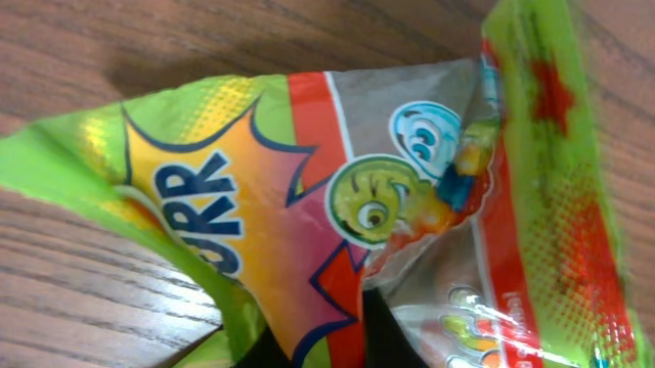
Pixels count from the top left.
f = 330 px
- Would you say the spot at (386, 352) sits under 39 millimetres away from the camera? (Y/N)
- N
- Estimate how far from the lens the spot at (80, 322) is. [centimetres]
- The spot at (80, 322) sits about 10 centimetres away.
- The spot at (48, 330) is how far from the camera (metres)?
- Somewhere near 0.10 metres.
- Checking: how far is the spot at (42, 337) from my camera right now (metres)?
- The spot at (42, 337) sits about 0.10 metres away.
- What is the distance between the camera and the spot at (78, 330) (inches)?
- Its depth is about 4 inches.
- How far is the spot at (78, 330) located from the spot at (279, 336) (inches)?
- It's about 3 inches.
